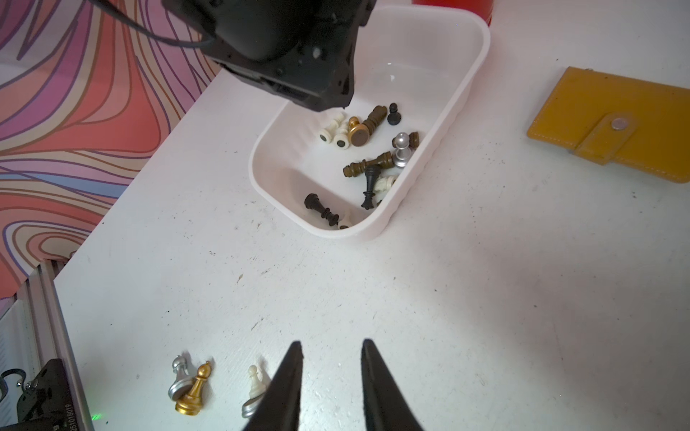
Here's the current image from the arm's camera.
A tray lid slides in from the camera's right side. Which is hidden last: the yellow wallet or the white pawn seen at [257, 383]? The white pawn
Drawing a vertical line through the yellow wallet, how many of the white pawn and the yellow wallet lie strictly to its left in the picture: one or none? One
